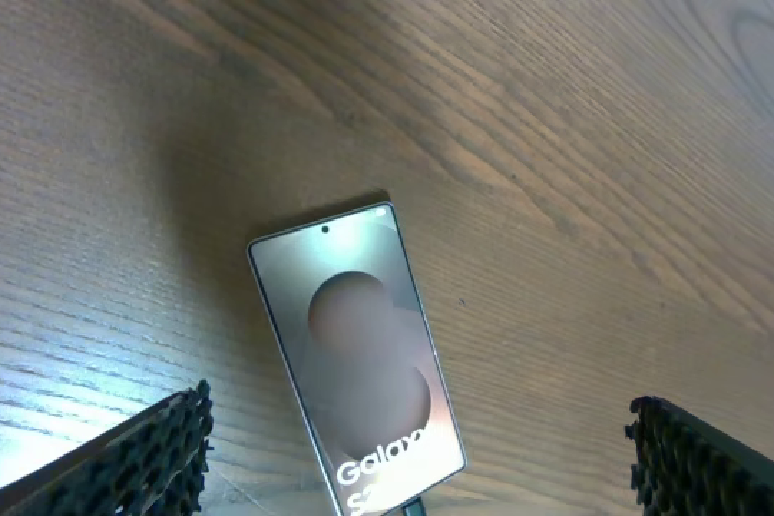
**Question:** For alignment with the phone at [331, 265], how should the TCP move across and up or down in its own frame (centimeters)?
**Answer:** left: 5.0 centimeters; down: 3.4 centimeters

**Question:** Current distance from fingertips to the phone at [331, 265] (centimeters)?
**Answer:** 15.1 centimeters

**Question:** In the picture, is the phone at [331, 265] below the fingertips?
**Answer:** no

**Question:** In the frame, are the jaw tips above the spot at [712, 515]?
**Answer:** yes

